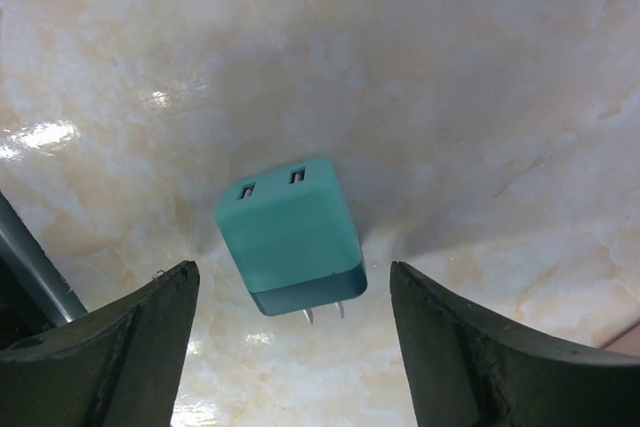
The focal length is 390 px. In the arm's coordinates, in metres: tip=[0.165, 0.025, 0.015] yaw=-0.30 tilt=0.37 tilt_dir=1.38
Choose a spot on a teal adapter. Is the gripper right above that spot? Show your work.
Teal adapter: pixel (284, 220)
Where the gripper would land: (291, 263)
Error right in the picture ≈ -0.002 m
Error up in the picture ≈ 0.029 m
Picture right, in the arm's axes = (cos(yaw), sin(yaw)) = (cos(-0.30), sin(-0.30)) = (0.955, -0.296)
Picture up, in the arm's axes = (-sin(yaw), cos(yaw)) = (0.296, 0.955)
Move = error right × picture right + error up × picture up = -0.002 × (0.955, -0.296) + 0.029 × (0.296, 0.955) = (0.007, 0.028) m
Goal = tip + move = (0.165, 0.025) + (0.007, 0.028) = (0.172, 0.053) m
Length of the move = √(0.007² + 0.028²) = 0.029 m
Lined up (within 0.02 m)? 0.029 ≥ 0.02, so no
